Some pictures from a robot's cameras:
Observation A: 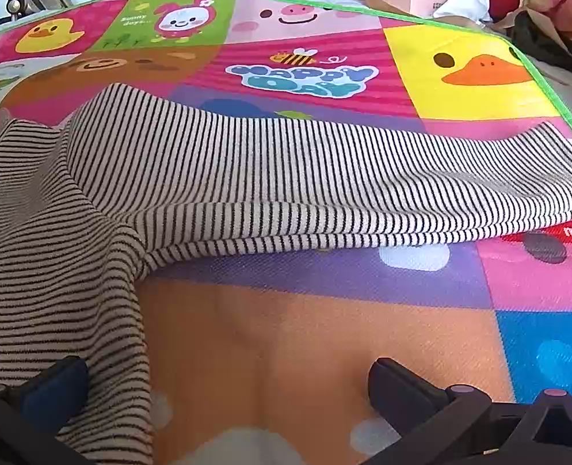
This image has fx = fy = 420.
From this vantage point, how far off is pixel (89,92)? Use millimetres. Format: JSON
{"answer_mm": 314}
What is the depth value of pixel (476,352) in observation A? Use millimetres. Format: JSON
{"answer_mm": 148}
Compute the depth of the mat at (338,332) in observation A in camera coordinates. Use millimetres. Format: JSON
{"answer_mm": 154}
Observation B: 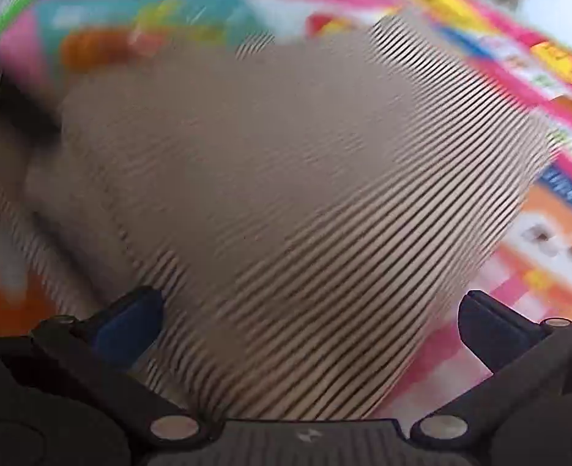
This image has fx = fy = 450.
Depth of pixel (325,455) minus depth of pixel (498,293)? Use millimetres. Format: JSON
{"answer_mm": -174}
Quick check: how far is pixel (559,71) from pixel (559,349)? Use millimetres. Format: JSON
{"answer_mm": 858}
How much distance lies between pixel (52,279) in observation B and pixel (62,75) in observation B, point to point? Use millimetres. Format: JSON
{"answer_mm": 147}
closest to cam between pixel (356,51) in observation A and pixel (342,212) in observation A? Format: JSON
{"answer": "pixel (342,212) in observation A"}
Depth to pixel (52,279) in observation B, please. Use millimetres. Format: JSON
{"answer_mm": 151}
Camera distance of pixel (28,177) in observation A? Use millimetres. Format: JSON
{"answer_mm": 219}
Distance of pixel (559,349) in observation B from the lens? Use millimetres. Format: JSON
{"answer_mm": 73}
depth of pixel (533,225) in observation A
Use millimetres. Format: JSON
{"answer_mm": 200}
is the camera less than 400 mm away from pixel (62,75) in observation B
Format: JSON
{"answer": true}
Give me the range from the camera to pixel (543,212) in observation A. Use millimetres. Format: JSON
{"answer_mm": 198}
